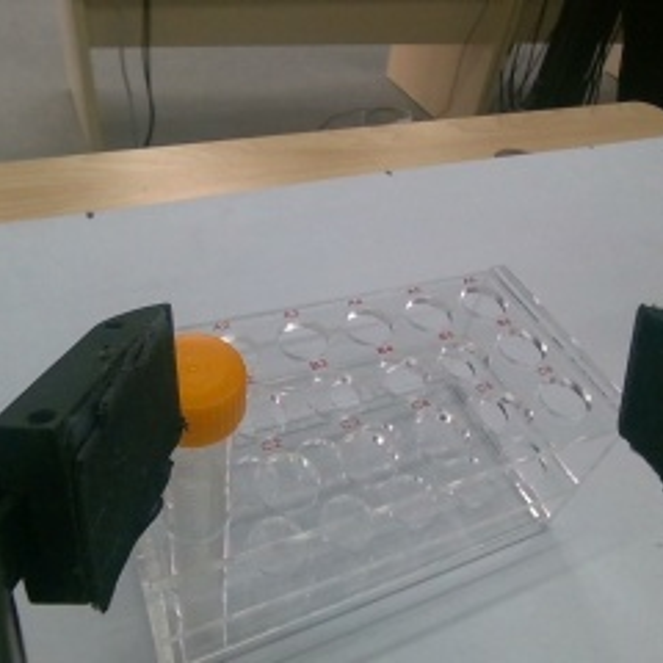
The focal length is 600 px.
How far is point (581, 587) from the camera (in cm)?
22.4
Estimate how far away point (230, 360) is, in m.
0.118
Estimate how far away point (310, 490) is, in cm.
15.7
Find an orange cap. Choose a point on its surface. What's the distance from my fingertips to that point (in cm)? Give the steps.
Where the fingertips would meet: pixel (392, 342), depth ~ 11.2 cm
Orange cap: pixel (211, 366), depth ~ 11.6 cm
Forward = object depth - fingertip depth = 11.6 - 11.2 = 0.4 cm
Right of the fingertips ~ -3.5 cm
Down from the fingertips ~ 0.5 cm
Straight-line distance = sqrt(forward**2 + right**2 + down**2) = sqrt(0.4**2 + (-3.5)**2 + 0.5**2) = 3.6 cm
